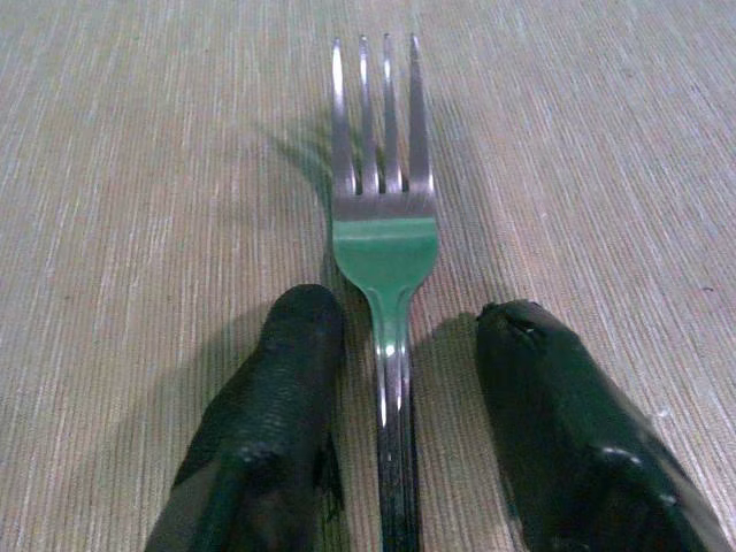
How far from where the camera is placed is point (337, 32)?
15.1 centimetres

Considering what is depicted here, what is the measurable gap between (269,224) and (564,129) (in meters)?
0.084

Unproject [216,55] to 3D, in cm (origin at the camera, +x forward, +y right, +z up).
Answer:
(15.0, -5.0, 7.0)

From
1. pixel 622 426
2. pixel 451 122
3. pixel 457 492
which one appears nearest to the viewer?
pixel 622 426

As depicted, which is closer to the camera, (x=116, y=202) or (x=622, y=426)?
(x=622, y=426)

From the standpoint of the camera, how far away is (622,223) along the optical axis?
0.115 meters

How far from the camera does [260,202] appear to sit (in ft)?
0.405

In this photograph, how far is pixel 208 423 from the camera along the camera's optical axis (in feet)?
0.213

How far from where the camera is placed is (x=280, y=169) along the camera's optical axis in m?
0.128

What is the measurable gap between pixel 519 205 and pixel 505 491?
0.221 ft

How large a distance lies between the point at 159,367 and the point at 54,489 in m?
0.030

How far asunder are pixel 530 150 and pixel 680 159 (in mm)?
40

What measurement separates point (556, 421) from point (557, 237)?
0.061 metres

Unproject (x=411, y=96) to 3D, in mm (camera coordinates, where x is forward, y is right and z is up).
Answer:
(131, 11, 50)

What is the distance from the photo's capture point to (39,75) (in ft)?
0.490

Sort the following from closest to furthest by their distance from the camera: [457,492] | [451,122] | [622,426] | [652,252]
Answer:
[622,426] < [457,492] < [652,252] < [451,122]

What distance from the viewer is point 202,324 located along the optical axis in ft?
0.357

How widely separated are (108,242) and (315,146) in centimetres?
6.0

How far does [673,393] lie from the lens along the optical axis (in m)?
0.098

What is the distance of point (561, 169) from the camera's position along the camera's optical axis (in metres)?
0.123

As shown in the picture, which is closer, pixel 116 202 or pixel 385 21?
pixel 116 202

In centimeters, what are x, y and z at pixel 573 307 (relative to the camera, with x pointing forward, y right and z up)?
(10.7, 4.6, -0.7)

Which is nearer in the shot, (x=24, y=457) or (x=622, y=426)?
(x=622, y=426)
